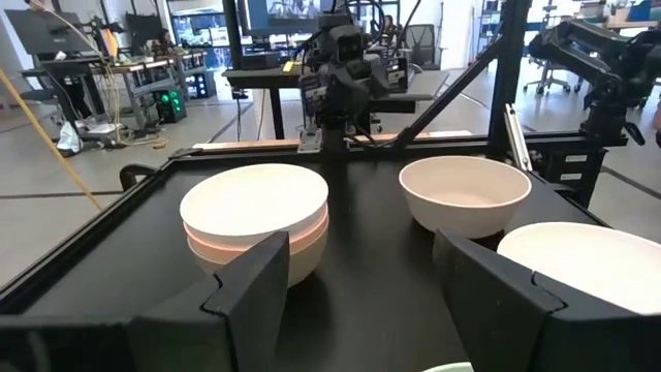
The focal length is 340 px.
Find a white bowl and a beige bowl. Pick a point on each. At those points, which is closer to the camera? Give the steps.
White bowl: pixel (467, 191), depth ≈ 53.2 cm
Beige bowl: pixel (308, 247), depth ≈ 32.9 cm
Compare the depths: 32.9 < 53.2
Closer to the camera: beige bowl
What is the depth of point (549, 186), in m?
0.564
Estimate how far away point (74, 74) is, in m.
4.229
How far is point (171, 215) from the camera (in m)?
0.564
